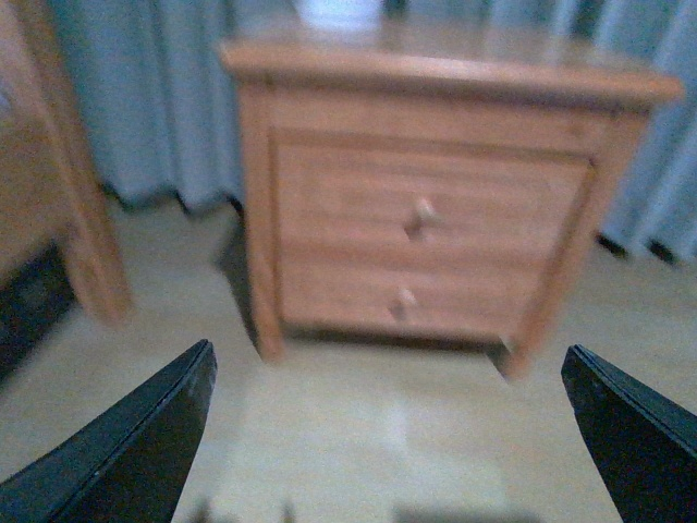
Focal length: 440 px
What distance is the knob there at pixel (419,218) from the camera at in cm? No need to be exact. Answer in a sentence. The camera sees the knob there at pixel (419,218) at a depth of 53 centimetres.
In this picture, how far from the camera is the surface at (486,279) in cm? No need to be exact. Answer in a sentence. From where the picture was taken, the surface at (486,279) is about 59 centimetres away.
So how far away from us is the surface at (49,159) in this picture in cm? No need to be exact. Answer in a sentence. The depth of the surface at (49,159) is 55 centimetres.
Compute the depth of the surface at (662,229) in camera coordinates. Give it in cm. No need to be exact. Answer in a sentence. The distance between the lens and the surface at (662,229) is 103 centimetres.
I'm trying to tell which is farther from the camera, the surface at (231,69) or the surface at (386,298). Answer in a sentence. From the camera's viewpoint, the farther of the surface at (231,69) and the surface at (386,298) is the surface at (386,298).
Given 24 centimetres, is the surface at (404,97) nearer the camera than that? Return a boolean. false
